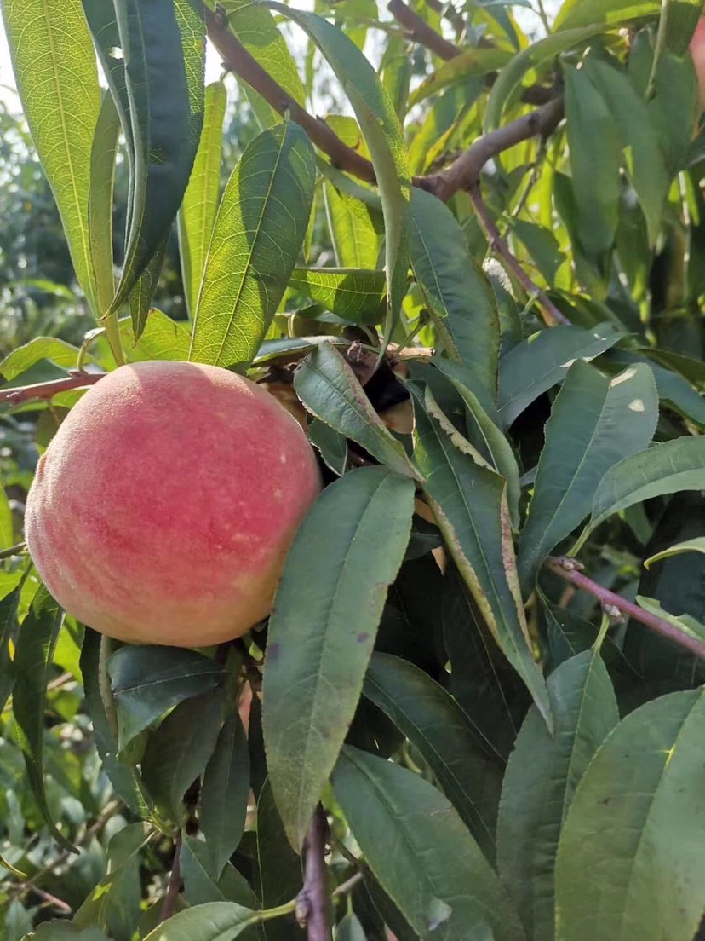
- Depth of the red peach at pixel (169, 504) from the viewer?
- The red peach at pixel (169, 504) appears at a camera distance of 35.5 centimeters.
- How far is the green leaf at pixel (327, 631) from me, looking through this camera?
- The green leaf at pixel (327, 631) lies at roughly 33.1 centimeters from the camera.
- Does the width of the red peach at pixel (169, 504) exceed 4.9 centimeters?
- yep
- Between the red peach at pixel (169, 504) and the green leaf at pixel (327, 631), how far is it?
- Measured point to point, the green leaf at pixel (327, 631) and the red peach at pixel (169, 504) are 6.0 centimeters apart.
